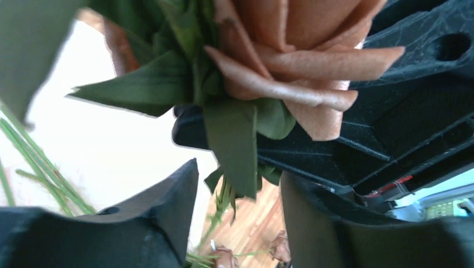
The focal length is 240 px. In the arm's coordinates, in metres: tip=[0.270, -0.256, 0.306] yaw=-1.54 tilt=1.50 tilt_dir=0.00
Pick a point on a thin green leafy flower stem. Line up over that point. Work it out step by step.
Thin green leafy flower stem: at (22, 131)
Where the gripper would land: (156, 243)
Offset right in the image ≈ -0.223 m
Offset up in the image ≈ 0.132 m
Image right, in the arm's axes = (cos(yaw), sin(yaw)) = (cos(-1.54), sin(-1.54)) = (0.031, -1.000)
Image up, in the arm's axes = (-sin(yaw), cos(yaw)) = (1.000, 0.031)
Move = offset right × image right + offset up × image up = -0.223 × (0.031, -1.000) + 0.132 × (1.000, 0.031) = (0.125, 0.227) m
New position = tip + move = (0.270, -0.256) + (0.125, 0.227) = (0.395, -0.029) m
Distance to move = √(0.125² + 0.227²) = 0.259 m
Lined up before the move (within 0.02 m)? 0.259 ≥ 0.02, so no
